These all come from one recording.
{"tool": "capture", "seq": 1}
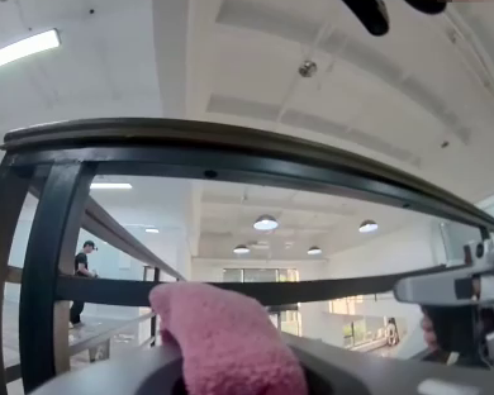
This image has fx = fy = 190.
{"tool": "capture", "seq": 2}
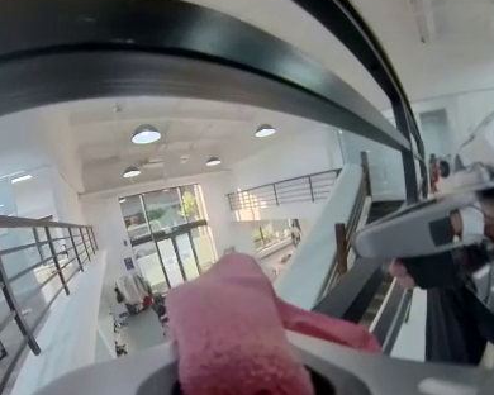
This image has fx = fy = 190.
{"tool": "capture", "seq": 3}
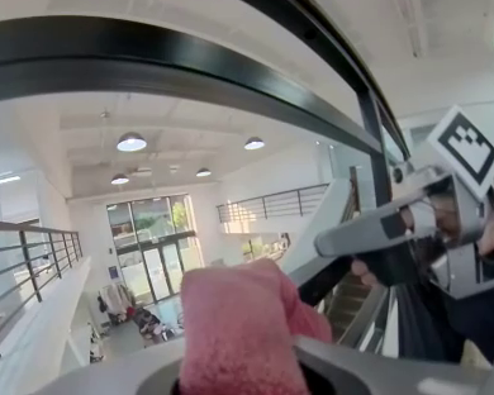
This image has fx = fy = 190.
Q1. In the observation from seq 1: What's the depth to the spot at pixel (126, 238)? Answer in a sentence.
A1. The distance from the camera to the spot at pixel (126, 238) is 26.7 in.

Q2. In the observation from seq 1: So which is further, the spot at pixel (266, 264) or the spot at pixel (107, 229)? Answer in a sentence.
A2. Between the spot at pixel (107, 229) and the spot at pixel (266, 264), the one that lies farther from the camera is the spot at pixel (266, 264).

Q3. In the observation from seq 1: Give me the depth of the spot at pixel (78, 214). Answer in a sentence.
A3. The camera's distance to the spot at pixel (78, 214) comes out to 8.5 in.

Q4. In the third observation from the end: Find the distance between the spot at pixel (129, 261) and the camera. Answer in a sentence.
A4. The camera is separated from the spot at pixel (129, 261) by 145.6 in.

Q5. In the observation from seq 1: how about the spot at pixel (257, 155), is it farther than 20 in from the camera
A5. No

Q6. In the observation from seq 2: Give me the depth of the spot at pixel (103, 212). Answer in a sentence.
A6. Along the camera's viewing axis, the spot at pixel (103, 212) is 218.4 in out.

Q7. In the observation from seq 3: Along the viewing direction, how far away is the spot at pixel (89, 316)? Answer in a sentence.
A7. The z-distance from the camera to the spot at pixel (89, 316) is 171.8 in.

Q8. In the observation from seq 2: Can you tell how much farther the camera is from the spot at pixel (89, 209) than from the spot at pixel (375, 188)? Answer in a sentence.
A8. With the spot at pixel (375, 188) set to zero depth, the spot at pixel (89, 209) sits at 28.5 in.

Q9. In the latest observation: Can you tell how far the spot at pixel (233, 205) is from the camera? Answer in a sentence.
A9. The spot at pixel (233, 205) lies at roughly 293.6 in from the camera.

